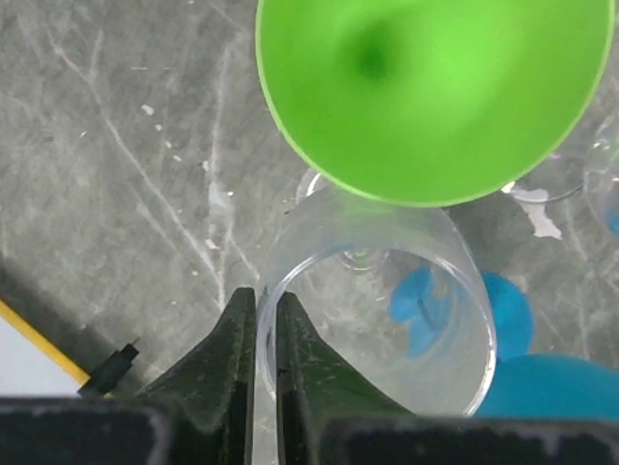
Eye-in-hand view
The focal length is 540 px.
- What distance separates pixel (140, 208) from the camera? Reply in plain English.
- Its depth is about 30.4 cm.
- how far away is pixel (224, 139) from the camera in this shot
Reply in plain English.
- Looks like 29.6 cm.
- Say which is more distant from the camera: pixel (564, 238) or pixel (444, 184). Reply in plain English.
- Pixel (564, 238) is further away.
- What is the distance between pixel (189, 98) and pixel (336, 169), measured point to point? Reply in plain English.
- Straight line: 17.4 cm.
